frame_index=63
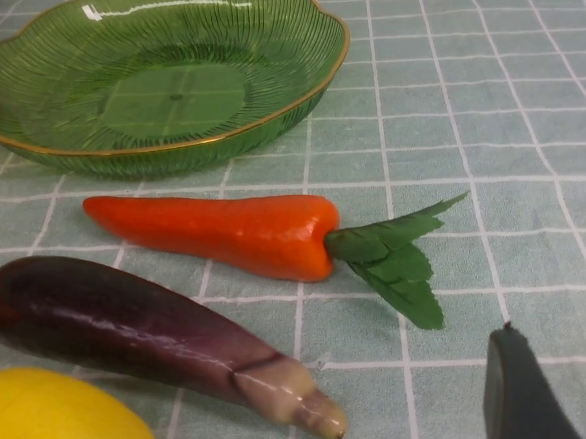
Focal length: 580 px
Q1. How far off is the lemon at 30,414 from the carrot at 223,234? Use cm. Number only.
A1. 13.1

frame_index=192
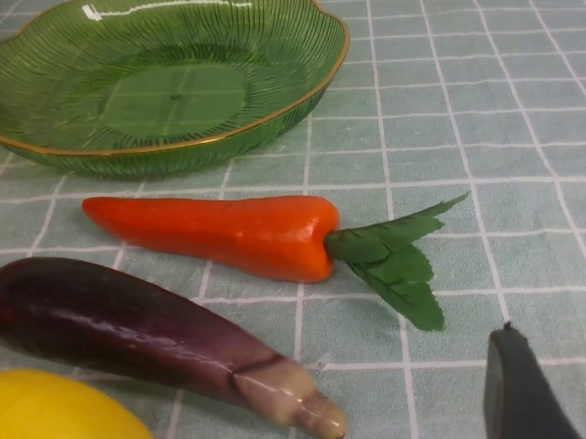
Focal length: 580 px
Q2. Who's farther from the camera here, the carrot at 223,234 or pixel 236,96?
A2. pixel 236,96

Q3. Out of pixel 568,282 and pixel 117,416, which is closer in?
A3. pixel 117,416

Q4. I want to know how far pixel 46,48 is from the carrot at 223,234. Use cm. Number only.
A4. 24.1

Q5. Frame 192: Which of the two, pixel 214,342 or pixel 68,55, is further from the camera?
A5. pixel 68,55

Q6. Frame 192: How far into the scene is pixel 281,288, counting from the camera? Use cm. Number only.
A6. 28.9

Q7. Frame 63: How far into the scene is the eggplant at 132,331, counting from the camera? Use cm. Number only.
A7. 23.7

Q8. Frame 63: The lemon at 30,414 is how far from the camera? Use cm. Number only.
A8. 17.8

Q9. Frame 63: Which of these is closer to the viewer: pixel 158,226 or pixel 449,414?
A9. pixel 449,414

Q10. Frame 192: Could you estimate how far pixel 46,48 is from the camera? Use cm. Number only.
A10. 43.8

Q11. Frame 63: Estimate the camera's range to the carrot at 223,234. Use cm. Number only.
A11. 29.1

